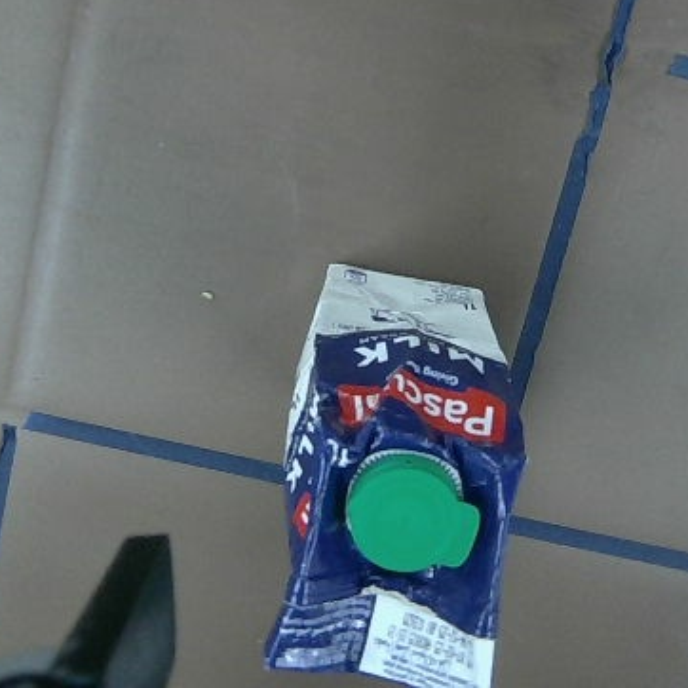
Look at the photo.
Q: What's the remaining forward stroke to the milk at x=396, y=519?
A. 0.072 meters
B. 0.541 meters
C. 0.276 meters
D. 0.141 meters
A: A. 0.072 meters
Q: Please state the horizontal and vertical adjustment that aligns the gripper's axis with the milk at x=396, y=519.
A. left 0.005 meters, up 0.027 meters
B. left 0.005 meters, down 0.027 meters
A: B. left 0.005 meters, down 0.027 meters
